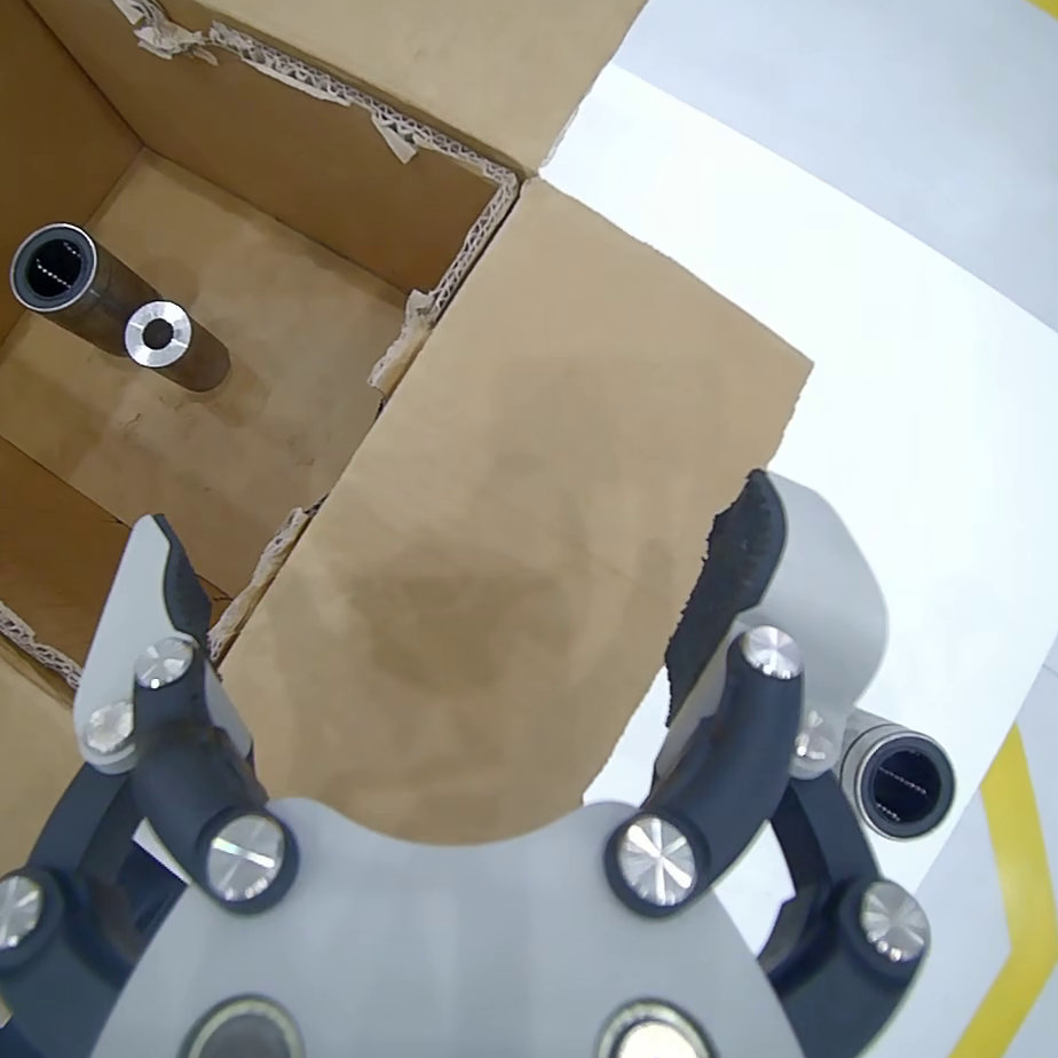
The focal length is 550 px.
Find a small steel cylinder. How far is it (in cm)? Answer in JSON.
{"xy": [160, 339], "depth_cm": 30.6}
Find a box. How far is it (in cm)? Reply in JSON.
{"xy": [472, 443], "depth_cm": 18.0}
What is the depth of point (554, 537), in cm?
17.7
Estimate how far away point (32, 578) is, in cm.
21.1
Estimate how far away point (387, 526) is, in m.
0.178
